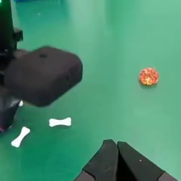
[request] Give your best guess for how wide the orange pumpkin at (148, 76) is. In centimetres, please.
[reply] 2.5 centimetres
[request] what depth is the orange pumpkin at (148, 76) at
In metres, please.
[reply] 0.301 metres
